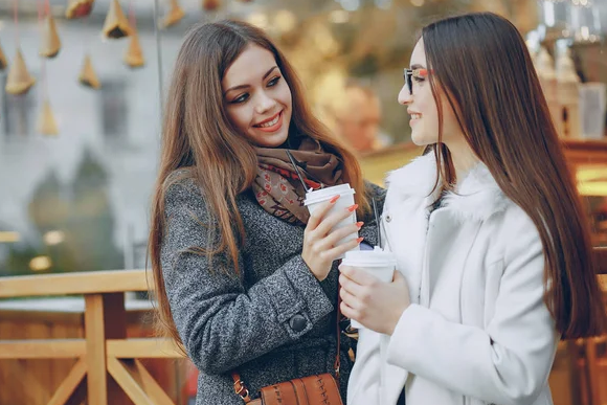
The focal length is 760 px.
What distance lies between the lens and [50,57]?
401 centimetres

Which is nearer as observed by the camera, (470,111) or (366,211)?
(470,111)

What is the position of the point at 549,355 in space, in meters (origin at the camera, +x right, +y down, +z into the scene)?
(0.44, 0.27, 1.37)

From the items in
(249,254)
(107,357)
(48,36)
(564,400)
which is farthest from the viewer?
(48,36)

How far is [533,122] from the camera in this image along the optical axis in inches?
57.7

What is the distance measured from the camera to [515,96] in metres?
1.46

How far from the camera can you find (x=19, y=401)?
11.7 ft

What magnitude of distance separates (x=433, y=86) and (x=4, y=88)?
385cm

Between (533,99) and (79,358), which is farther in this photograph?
(79,358)

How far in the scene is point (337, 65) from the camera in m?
7.58

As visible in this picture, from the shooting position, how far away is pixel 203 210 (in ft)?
5.75

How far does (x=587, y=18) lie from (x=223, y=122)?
3498 mm

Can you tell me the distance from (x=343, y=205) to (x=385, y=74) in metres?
6.12

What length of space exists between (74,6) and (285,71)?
2.06 m

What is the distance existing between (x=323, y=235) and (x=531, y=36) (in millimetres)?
3741

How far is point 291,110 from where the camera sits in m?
2.02

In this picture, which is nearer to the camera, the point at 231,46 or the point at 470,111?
the point at 470,111

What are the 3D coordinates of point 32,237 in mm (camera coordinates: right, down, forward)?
(-1676, 214, 4705)

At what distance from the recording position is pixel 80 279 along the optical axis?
8.38 ft

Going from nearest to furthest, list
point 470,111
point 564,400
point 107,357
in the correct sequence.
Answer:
point 470,111, point 107,357, point 564,400

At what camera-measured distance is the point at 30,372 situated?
3.51 meters

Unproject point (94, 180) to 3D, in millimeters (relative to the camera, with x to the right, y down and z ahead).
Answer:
(-1408, -148, 5123)

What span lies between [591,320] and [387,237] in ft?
1.49
